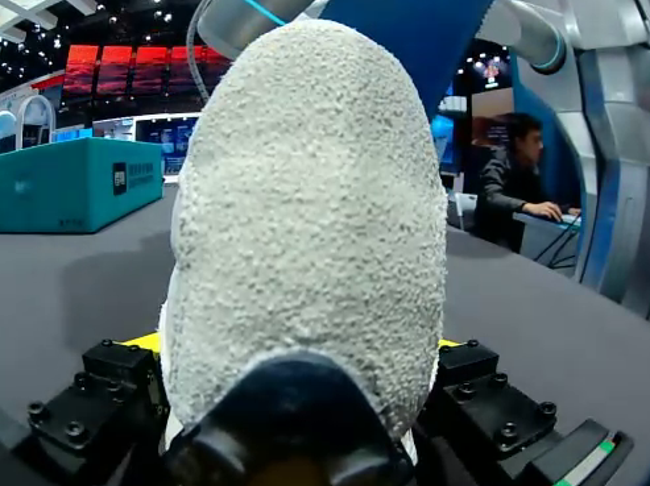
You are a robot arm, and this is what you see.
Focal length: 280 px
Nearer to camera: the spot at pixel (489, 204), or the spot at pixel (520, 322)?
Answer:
the spot at pixel (520, 322)
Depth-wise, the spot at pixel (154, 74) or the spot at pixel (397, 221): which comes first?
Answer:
the spot at pixel (397, 221)
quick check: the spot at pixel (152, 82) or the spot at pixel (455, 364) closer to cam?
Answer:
the spot at pixel (455, 364)
